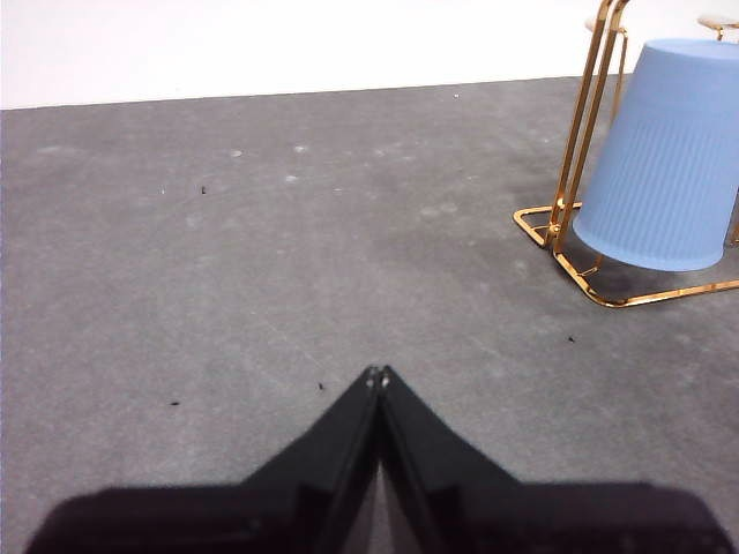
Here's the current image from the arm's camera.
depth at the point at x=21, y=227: 40.2cm.
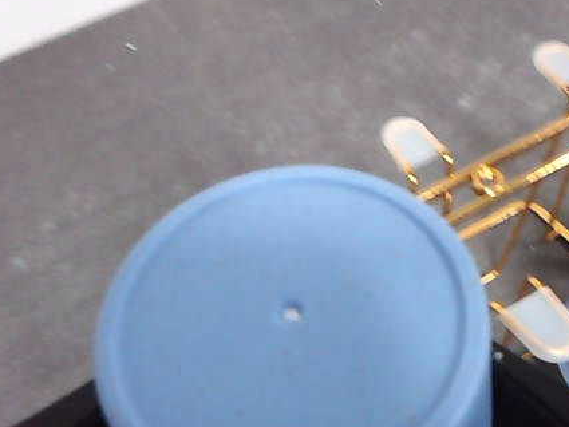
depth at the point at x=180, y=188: 45.5cm.
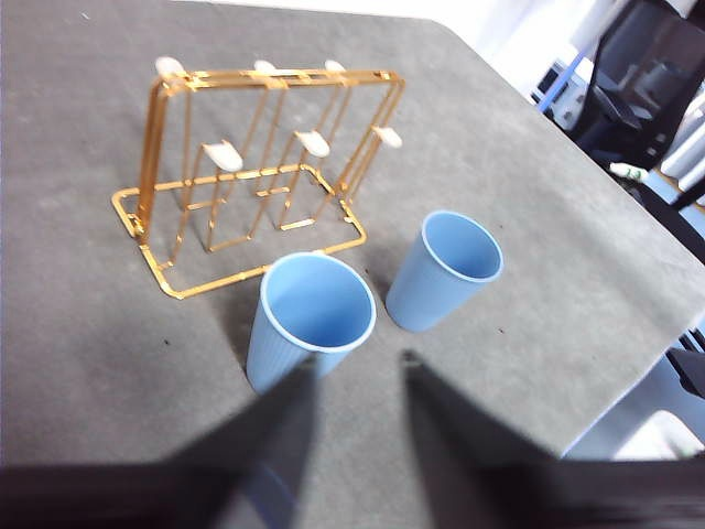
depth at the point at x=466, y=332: 53.8cm.
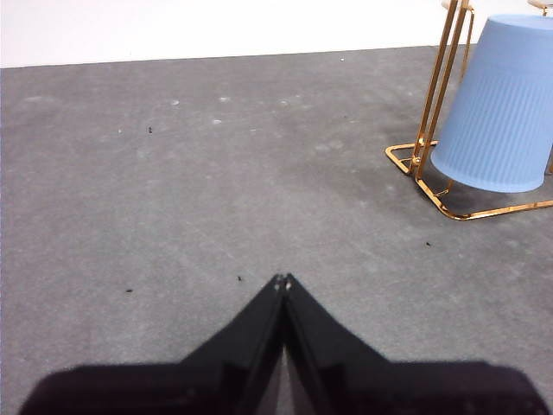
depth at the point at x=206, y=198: 34.7cm.
